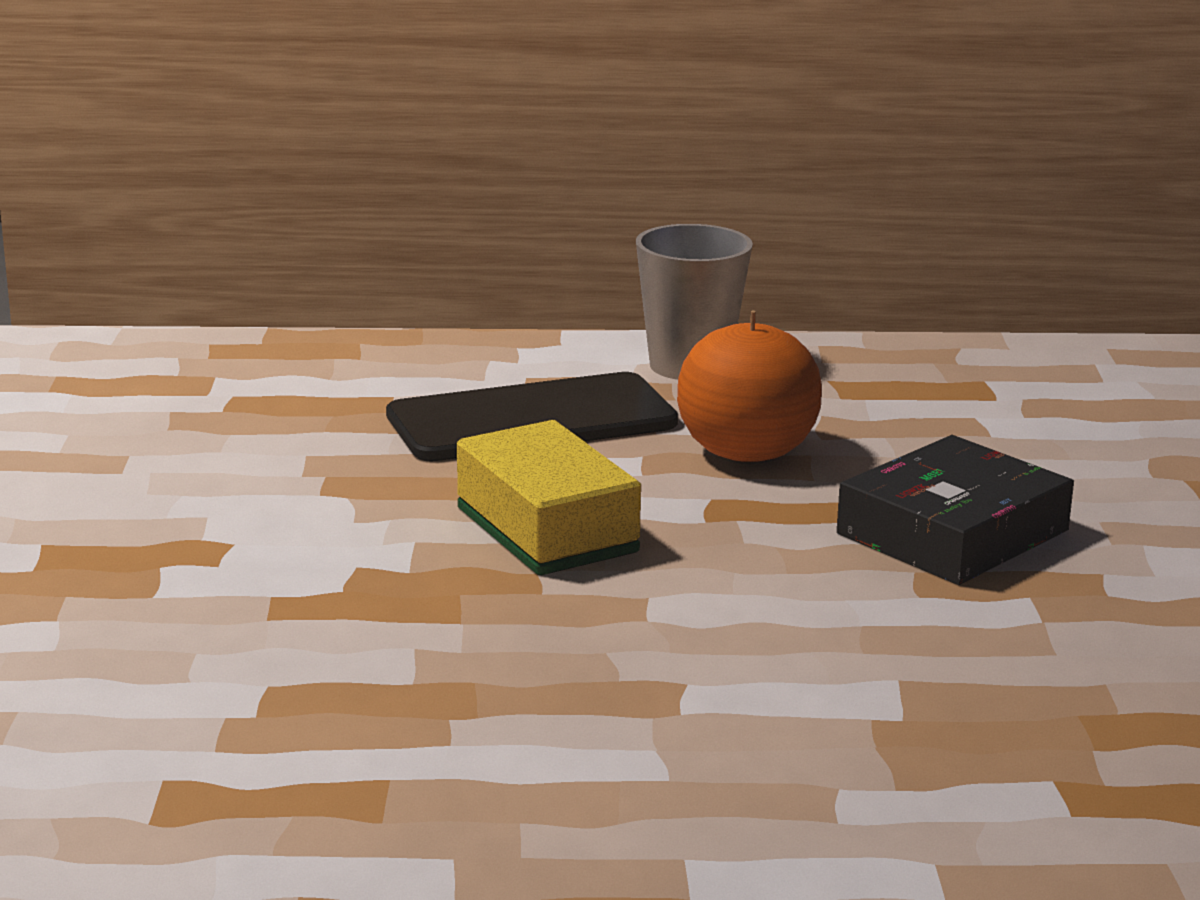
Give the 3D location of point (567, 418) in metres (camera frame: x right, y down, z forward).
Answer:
(-0.018, -0.017, 1.195)

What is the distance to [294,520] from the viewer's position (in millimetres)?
1092

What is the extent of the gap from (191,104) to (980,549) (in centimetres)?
78.0

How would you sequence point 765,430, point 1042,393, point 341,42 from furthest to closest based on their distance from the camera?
point 341,42, point 1042,393, point 765,430

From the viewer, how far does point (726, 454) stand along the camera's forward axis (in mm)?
1149

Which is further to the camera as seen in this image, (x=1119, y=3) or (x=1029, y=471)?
(x=1119, y=3)

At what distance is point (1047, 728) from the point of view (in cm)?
92.3

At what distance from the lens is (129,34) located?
1569 millimetres

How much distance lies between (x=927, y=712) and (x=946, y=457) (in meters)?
0.206

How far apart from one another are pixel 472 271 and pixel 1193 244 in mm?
537

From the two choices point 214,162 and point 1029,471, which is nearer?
point 1029,471

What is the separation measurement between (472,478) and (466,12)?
0.582 metres

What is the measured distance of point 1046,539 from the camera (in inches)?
42.65

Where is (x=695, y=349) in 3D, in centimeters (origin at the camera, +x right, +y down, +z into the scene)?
(5.0, -5.2, 115.3)

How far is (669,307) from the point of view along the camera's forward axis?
49.15 inches

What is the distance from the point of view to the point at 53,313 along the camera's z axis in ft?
5.419

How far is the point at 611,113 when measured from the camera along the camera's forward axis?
1.600 m
